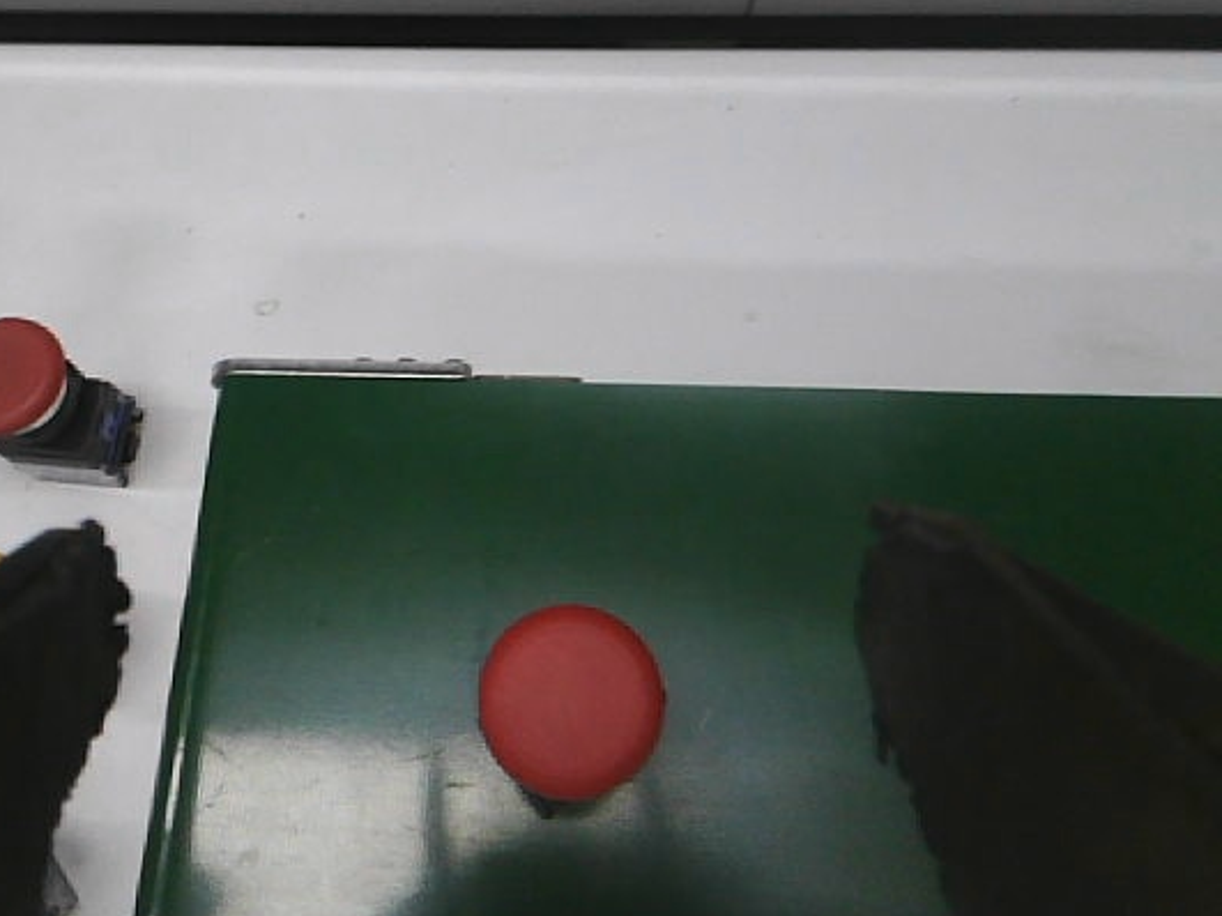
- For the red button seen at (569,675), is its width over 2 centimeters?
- yes
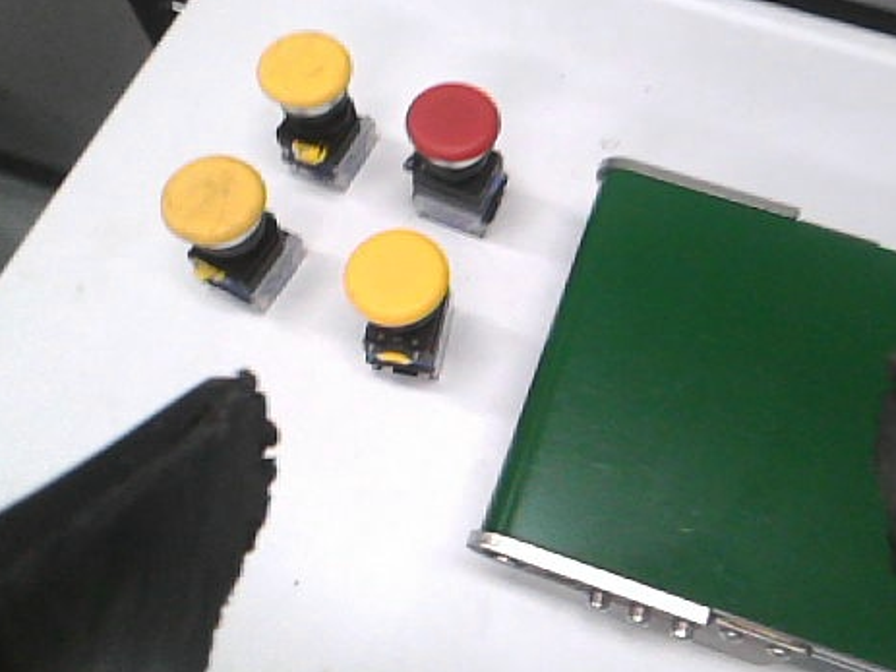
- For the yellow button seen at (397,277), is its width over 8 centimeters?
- no
